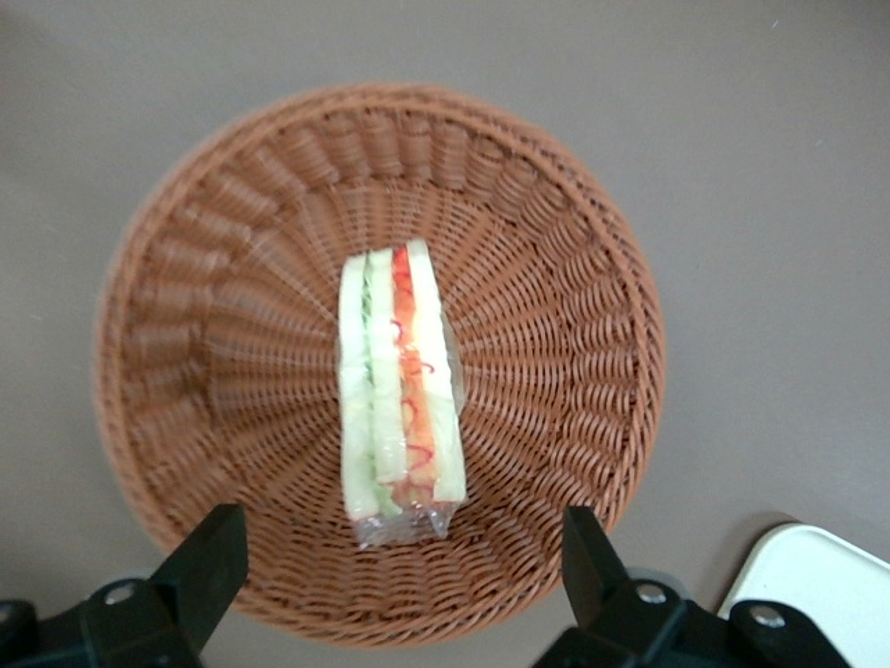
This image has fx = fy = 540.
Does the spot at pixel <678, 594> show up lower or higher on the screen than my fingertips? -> lower
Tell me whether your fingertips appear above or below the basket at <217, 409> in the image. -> below
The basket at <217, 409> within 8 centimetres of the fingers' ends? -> no
